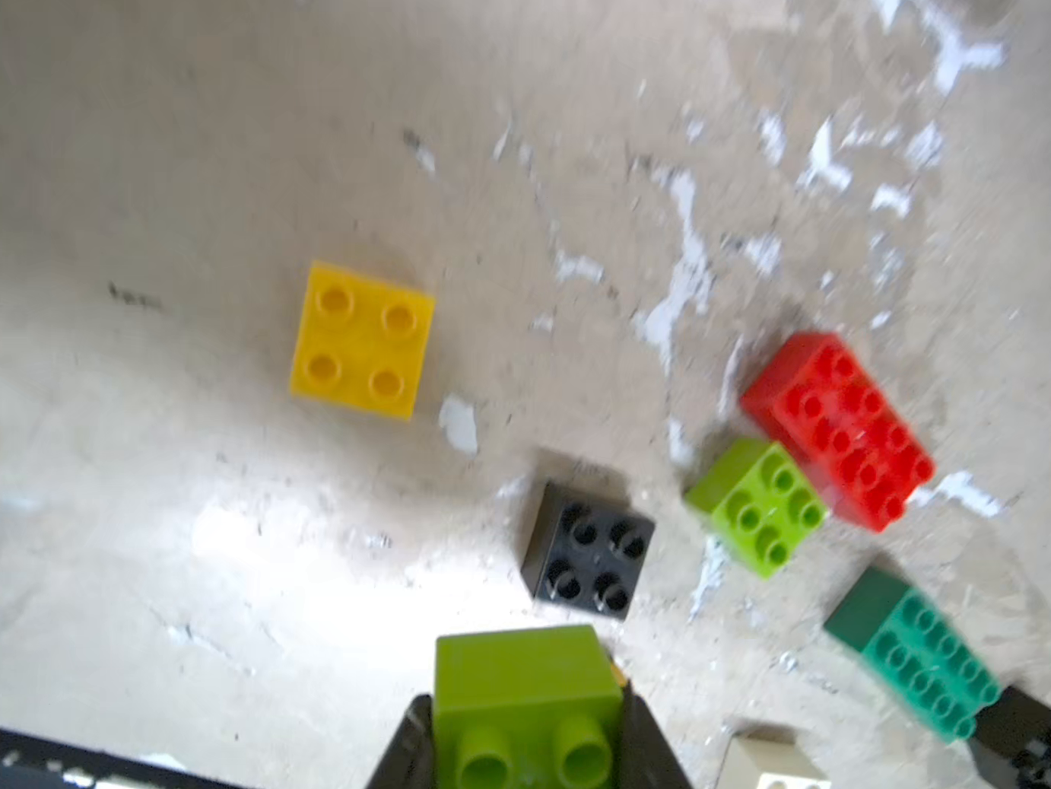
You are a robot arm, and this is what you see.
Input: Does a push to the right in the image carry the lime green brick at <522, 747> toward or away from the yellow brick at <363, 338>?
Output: away from
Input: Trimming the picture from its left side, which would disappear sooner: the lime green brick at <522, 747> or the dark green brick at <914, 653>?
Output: the lime green brick
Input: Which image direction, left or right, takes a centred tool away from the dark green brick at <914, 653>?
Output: left
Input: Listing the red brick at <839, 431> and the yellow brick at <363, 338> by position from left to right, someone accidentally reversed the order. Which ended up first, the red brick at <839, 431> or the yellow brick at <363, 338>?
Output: the red brick
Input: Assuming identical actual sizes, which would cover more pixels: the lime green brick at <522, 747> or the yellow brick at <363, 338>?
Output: the lime green brick
